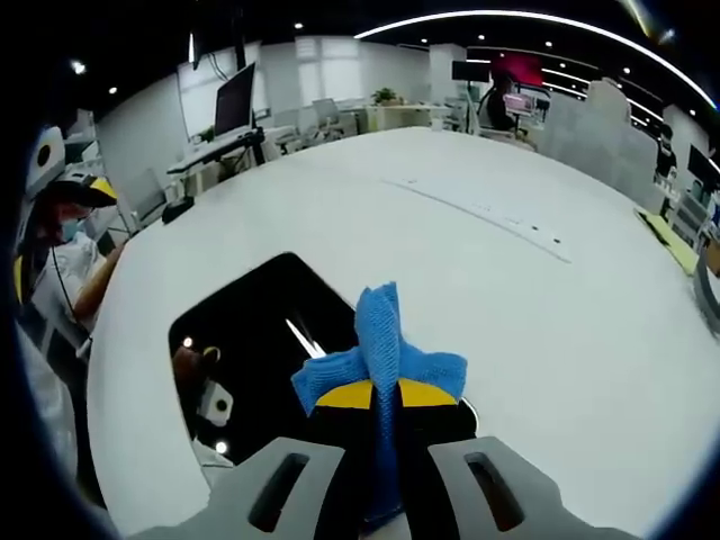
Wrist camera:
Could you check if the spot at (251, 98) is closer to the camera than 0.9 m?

yep

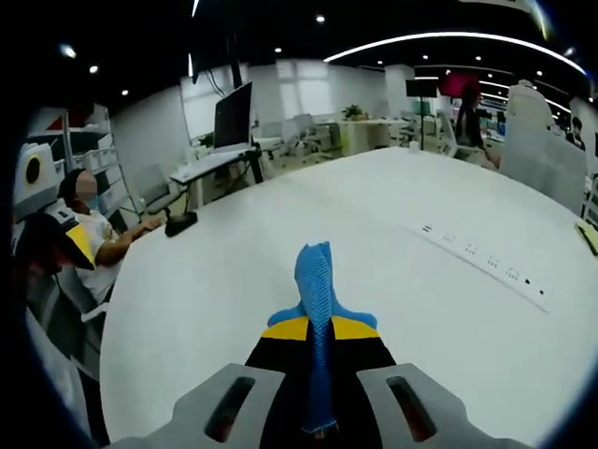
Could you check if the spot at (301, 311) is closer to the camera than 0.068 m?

nope

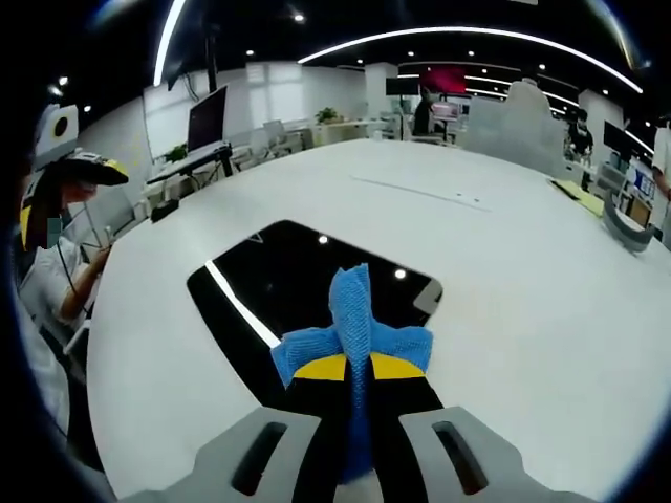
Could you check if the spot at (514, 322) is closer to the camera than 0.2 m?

yep

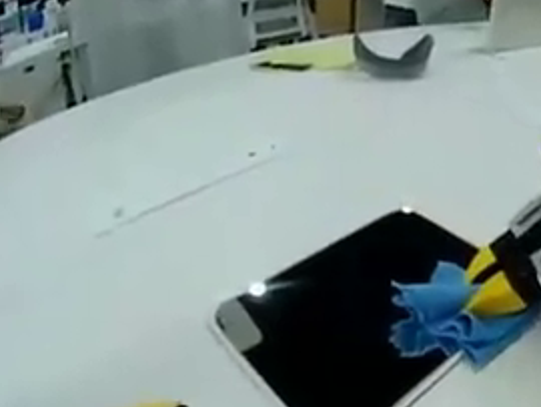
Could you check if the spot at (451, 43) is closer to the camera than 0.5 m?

nope

